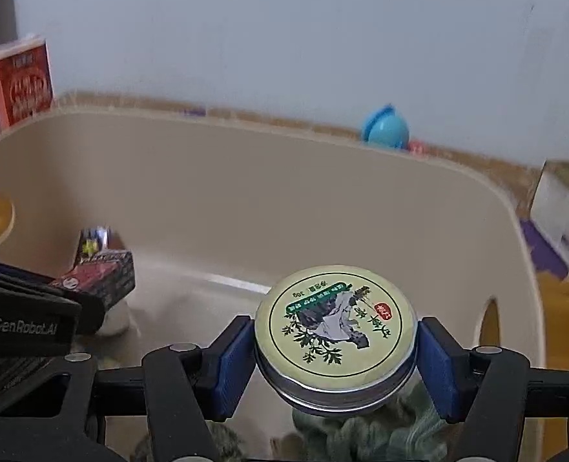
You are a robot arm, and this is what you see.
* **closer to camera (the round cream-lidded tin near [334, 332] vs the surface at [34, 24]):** the round cream-lidded tin near [334, 332]
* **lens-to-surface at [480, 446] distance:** 6.1 centimeters
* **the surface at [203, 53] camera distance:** 55.3 centimeters
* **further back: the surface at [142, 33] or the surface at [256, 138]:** the surface at [142, 33]
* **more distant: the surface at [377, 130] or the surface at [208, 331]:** the surface at [377, 130]
